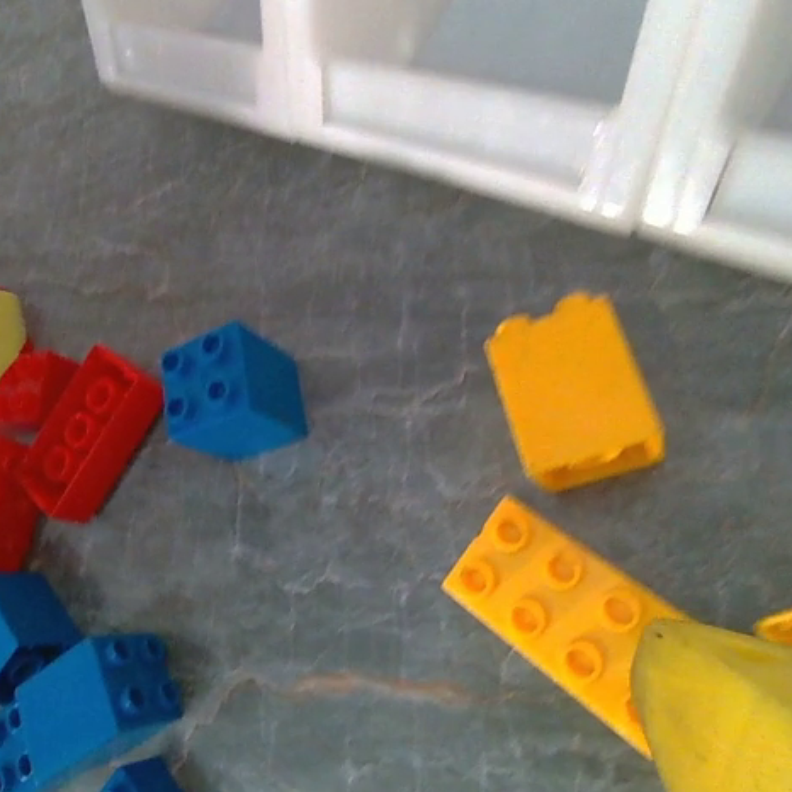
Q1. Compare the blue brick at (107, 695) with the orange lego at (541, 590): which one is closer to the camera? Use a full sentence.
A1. In this photo, of the blue brick at (107, 695) and the orange lego at (541, 590), the one closer to the camera is the orange lego.

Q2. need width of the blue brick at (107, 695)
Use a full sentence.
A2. To grasp the blue brick at (107, 695), the gripper must open about 4.8 centimeters.

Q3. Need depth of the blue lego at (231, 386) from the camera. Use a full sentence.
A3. Relative to the camera, the blue lego at (231, 386) sits at a depth of 20.3 centimeters.

